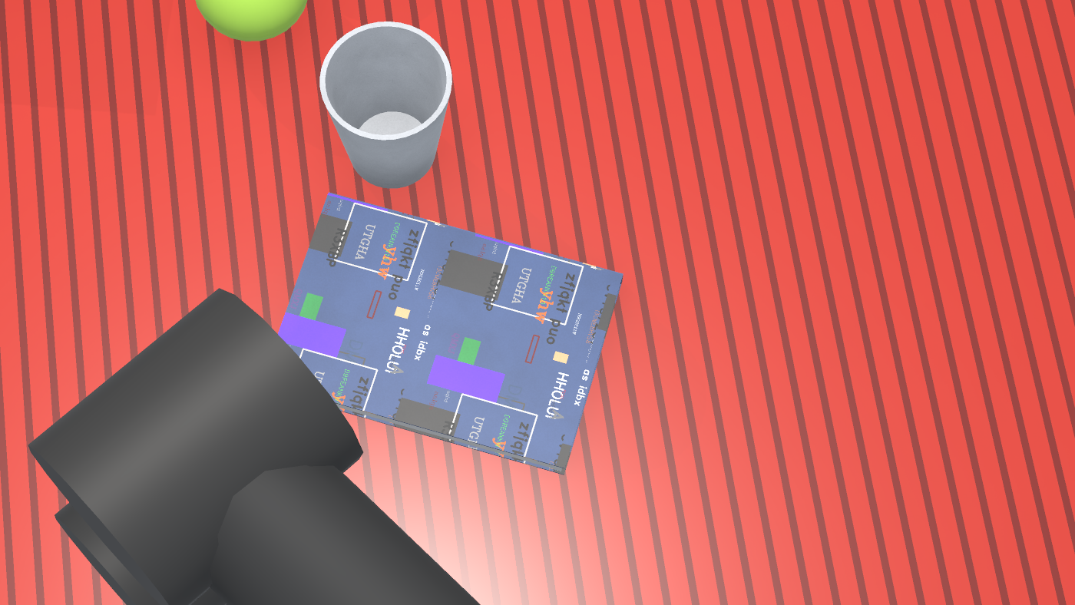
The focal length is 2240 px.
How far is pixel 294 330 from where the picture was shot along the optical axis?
4.096 ft

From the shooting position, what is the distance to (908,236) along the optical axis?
129.1 cm

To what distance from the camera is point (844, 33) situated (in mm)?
1337

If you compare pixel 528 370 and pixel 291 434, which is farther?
pixel 528 370

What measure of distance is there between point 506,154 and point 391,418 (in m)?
0.18

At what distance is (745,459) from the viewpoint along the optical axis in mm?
1240

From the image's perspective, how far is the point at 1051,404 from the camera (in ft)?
4.12

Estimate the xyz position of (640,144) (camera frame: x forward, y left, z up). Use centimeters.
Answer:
(130.8, -6.0, 9.2)

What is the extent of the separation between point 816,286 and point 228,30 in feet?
1.21

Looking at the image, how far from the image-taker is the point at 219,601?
99.7 cm

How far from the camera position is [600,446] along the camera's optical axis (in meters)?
1.24

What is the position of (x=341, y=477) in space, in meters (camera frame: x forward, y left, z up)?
(0.800, 0.070, -0.063)

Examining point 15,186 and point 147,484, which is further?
point 15,186

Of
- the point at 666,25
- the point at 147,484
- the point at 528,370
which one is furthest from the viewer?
the point at 666,25

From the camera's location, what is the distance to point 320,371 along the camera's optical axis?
4.068 feet

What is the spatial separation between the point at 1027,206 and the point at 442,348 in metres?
0.35

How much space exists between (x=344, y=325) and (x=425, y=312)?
1.79 inches

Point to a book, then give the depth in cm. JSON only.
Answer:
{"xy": [450, 331], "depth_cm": 125.0}
